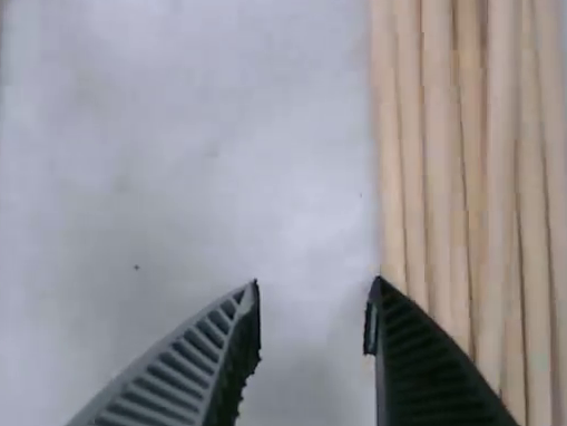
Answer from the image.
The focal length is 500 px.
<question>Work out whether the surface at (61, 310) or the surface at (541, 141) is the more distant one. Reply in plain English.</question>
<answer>Farther: the surface at (61, 310)</answer>
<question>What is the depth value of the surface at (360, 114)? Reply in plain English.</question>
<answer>The camera is 4.9 inches from the surface at (360, 114).</answer>
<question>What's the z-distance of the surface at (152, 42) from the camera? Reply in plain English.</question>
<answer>The surface at (152, 42) sits about 4.9 inches away.</answer>
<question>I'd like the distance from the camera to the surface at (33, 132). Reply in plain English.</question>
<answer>Somewhere near 5.4 inches.</answer>
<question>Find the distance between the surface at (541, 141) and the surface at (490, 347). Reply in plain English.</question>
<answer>Roughly 2.1 inches.</answer>
